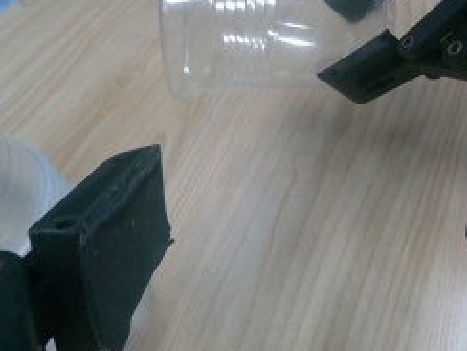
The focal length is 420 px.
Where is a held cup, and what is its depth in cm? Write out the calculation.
Location: (257, 20)
Edge pixels: (159, 12), (393, 12)
Apparent span = 393 - 159 = 234 px
Actual span: about 9.5 cm
Depth = focal length * actual span / apparent span = 420 * 9.5 / 234 = 17.1 cm
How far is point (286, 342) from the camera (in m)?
0.183
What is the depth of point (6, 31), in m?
0.375
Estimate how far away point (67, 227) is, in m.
0.068
